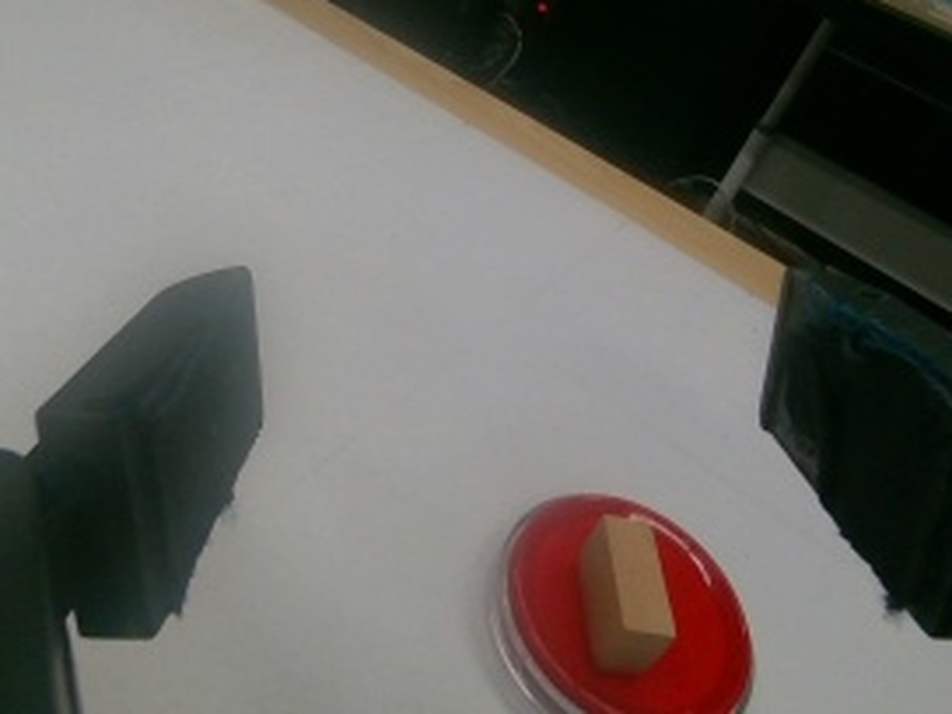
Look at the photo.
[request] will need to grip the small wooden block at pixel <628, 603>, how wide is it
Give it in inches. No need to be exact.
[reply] Somewhere near 1 in.
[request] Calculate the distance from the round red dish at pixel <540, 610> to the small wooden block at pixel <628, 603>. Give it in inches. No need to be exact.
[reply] ~1 in
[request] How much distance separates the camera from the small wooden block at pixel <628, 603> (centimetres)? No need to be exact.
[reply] The small wooden block at pixel <628, 603> sits about 20 cm away.
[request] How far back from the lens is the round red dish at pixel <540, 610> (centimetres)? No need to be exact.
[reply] 21 cm, roughly.
